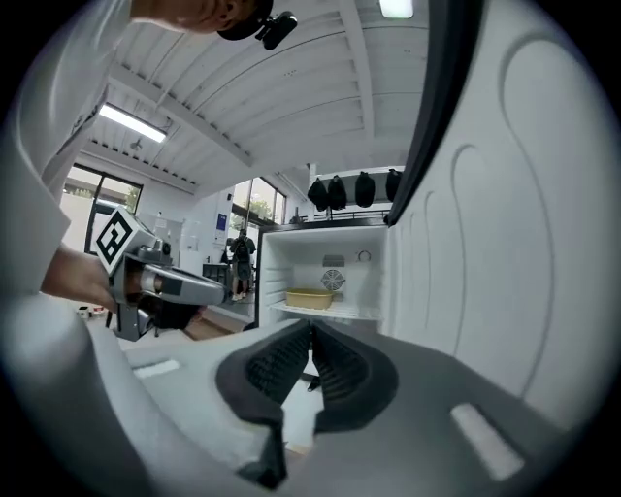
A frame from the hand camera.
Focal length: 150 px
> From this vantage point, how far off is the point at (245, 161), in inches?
Approx. 87.7 inches.
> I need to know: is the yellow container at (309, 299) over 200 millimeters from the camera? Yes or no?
Yes.
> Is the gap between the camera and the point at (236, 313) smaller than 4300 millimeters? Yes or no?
Yes.
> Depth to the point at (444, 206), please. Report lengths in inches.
Approx. 3.8 inches.
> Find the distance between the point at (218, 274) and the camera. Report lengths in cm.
Approx. 347.6 centimeters.
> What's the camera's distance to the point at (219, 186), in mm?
Approx. 2786 millimeters.
